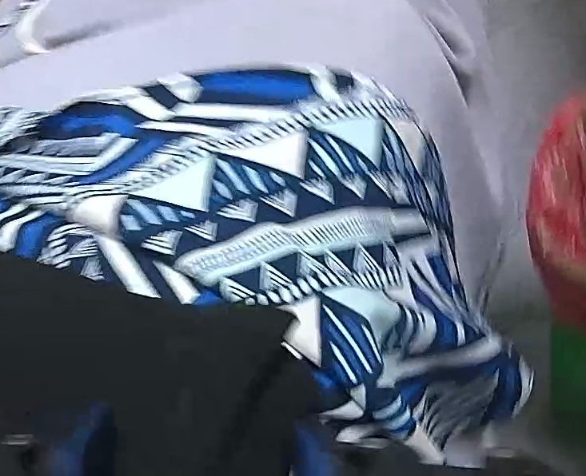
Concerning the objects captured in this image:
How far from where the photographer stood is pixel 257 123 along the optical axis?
0.233m

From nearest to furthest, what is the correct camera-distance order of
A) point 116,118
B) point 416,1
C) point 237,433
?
1. point 237,433
2. point 116,118
3. point 416,1

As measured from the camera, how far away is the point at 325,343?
172 millimetres

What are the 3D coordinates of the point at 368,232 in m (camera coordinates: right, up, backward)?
(0.026, 0.002, -0.208)

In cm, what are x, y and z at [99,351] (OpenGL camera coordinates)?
(-5.6, -3.3, -16.5)

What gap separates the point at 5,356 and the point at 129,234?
5.9 cm

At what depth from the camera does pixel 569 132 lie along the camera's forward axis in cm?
39.8

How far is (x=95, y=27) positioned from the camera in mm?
440

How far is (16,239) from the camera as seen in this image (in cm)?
21.2

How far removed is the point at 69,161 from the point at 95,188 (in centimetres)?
3.3

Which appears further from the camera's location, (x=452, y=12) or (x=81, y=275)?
(x=452, y=12)

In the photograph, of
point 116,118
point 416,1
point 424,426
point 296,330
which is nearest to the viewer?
point 296,330

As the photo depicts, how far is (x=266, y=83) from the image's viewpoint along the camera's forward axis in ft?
0.822

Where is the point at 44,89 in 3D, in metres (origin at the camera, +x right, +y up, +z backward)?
(-0.143, 0.089, -0.322)

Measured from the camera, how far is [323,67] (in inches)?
10.06

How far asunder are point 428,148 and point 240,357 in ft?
0.490

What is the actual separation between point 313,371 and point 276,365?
0.041 ft

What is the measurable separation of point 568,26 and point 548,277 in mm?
865

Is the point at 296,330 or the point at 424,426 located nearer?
the point at 296,330

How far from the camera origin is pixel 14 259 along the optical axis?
0.656ft

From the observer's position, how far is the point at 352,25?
304 millimetres

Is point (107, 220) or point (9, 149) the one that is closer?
point (107, 220)
